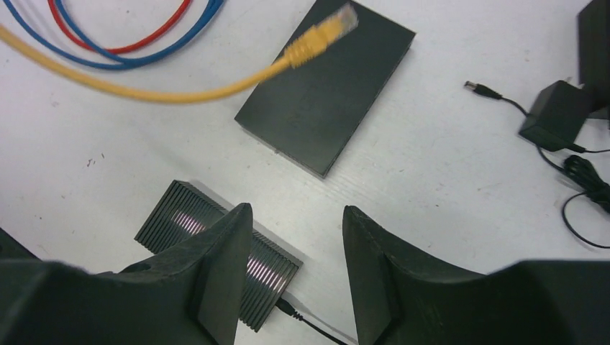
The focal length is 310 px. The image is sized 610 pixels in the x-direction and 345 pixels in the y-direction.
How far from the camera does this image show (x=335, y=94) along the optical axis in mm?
285

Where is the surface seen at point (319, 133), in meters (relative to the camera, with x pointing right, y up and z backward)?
(0.015, 0.035, -0.281)

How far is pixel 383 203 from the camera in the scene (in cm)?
29.0

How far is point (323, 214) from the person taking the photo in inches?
11.58

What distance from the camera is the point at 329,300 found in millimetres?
282

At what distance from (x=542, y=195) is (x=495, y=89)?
0.349 ft

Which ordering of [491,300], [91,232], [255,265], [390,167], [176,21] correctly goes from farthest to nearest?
[176,21], [91,232], [390,167], [255,265], [491,300]

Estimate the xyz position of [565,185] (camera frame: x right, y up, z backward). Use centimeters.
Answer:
(23.4, -1.2, -27.5)

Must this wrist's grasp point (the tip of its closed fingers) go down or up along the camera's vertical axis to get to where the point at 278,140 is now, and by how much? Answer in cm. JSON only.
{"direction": "up", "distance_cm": 4.7}

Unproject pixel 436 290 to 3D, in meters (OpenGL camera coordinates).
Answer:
(0.021, -0.018, -0.048)

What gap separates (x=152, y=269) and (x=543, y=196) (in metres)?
0.323

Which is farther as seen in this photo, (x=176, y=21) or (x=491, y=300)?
(x=176, y=21)

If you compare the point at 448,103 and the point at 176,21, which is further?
the point at 176,21

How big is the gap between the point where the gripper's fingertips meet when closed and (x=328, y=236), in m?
0.150

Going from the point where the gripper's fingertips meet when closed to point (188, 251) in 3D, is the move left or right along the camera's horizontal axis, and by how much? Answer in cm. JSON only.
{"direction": "left", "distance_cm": 2.9}

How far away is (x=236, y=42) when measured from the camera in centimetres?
33.1

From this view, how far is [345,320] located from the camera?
27.8 cm

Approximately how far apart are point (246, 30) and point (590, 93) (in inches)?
12.96

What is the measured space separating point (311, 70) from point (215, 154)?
0.410 feet

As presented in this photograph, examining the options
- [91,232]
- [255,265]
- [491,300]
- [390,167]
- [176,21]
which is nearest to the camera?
[491,300]

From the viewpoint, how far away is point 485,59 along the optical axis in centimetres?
30.0

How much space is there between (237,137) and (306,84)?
0.284ft

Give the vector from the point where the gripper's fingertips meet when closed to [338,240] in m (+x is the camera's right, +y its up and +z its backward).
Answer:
(0.036, -0.045, -0.140)

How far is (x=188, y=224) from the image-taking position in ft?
0.913

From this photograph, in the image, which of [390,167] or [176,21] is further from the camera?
[176,21]

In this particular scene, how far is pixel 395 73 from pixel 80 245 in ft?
1.189

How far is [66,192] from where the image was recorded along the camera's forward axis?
0.325 meters
